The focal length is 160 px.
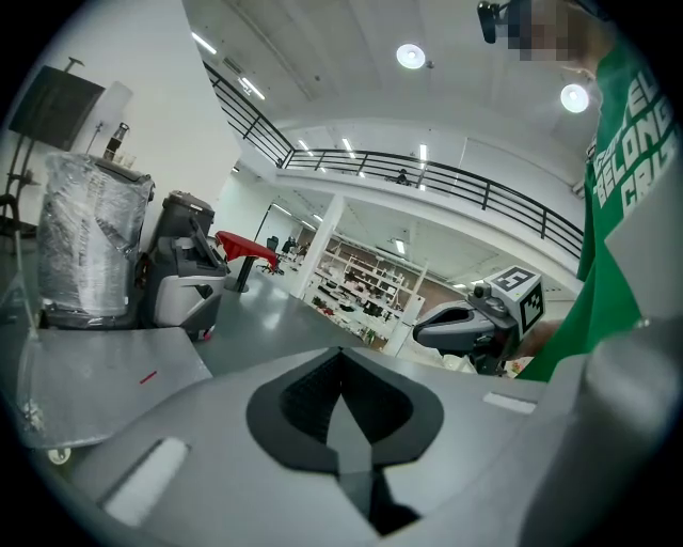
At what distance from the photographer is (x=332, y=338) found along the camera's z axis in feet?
8.26

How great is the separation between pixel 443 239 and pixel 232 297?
449.9 centimetres

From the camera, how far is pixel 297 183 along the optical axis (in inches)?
154.65

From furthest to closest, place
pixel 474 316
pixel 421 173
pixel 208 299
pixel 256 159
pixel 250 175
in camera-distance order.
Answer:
pixel 250 175 → pixel 256 159 → pixel 421 173 → pixel 208 299 → pixel 474 316

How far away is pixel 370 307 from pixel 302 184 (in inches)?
156.09

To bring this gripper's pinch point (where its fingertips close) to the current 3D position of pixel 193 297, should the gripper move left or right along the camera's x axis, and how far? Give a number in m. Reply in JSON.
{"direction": "left", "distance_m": 1.091}

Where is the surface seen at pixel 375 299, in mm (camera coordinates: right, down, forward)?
(608, 528, 2988)

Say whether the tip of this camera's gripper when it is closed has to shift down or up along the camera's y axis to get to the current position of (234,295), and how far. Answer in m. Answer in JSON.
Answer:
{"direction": "down", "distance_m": 0.310}

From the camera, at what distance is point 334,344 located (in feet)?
7.61

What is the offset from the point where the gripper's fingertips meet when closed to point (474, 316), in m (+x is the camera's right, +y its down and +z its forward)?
(0.189, 0.014, 0.090)

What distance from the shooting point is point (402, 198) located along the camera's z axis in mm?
2822

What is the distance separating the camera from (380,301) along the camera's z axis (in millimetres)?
3020

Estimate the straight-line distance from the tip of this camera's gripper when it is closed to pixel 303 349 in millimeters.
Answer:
2005

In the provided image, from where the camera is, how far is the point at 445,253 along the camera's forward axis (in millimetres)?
4322

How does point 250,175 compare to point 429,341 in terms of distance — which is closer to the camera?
point 429,341

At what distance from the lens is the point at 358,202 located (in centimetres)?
333.2

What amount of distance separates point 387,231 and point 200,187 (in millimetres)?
4788

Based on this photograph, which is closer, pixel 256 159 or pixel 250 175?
pixel 256 159

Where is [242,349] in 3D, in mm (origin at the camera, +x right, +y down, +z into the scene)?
(-942, 740, 1308)

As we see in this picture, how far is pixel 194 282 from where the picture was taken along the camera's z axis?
908mm

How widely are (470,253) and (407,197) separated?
2348mm

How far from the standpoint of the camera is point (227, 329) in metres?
1.45

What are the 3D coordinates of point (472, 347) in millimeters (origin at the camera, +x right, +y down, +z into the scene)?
(183, 108, 181)

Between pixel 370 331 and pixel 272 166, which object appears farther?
pixel 272 166

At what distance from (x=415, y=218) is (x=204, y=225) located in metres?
3.27

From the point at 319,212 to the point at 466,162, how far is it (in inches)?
201.79

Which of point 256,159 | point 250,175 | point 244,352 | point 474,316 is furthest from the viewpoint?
point 250,175
